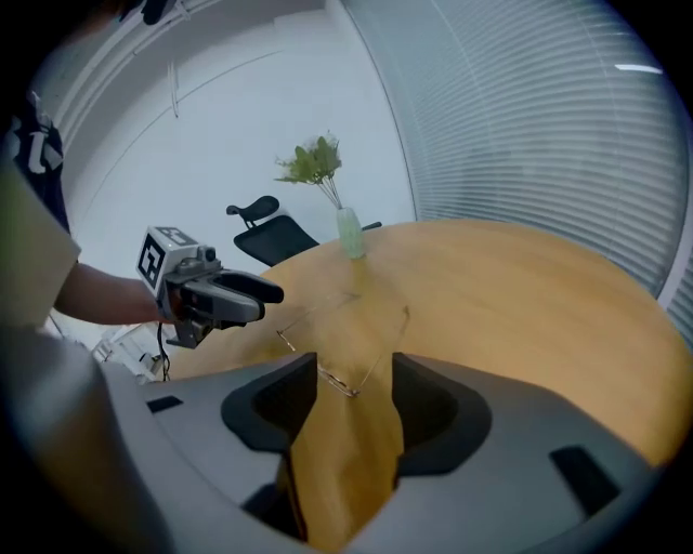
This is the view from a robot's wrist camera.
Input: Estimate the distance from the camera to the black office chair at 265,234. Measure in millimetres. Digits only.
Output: 874
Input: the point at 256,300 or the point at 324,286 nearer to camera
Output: point at 256,300
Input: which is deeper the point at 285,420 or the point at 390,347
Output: point at 390,347
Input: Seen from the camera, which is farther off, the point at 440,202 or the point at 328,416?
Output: point at 440,202
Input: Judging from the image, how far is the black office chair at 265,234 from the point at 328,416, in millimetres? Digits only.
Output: 956
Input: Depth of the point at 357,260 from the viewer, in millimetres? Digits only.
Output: 409
